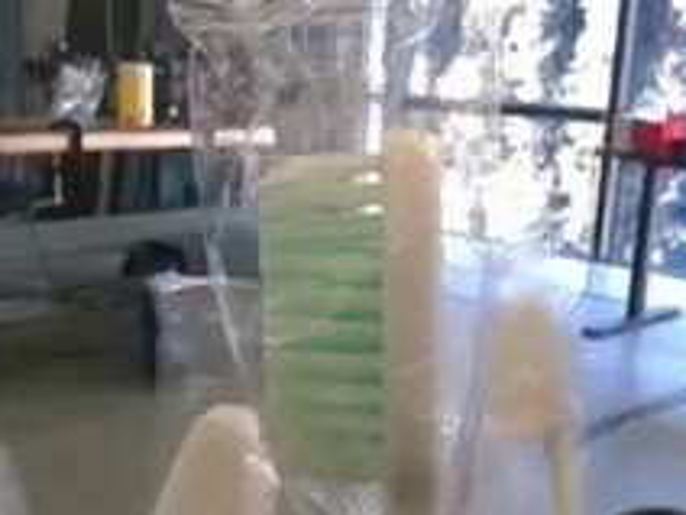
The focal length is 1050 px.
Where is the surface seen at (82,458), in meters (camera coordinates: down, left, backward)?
(0.533, 0.692, -2.730)

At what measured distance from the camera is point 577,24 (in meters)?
4.89

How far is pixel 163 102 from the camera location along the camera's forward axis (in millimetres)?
3524

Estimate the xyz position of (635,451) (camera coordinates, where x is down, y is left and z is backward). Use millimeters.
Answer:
(562, -845, -3002)

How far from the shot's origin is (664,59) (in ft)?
15.24

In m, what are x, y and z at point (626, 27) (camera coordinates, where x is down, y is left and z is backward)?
(-0.988, -1.233, -4.752)

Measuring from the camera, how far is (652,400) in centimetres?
349.2

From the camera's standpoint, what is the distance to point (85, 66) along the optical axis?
351.6 centimetres

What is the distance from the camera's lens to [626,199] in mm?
4675

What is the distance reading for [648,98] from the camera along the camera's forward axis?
4.68 metres

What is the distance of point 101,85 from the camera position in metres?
3.52

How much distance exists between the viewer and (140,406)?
3.15 meters
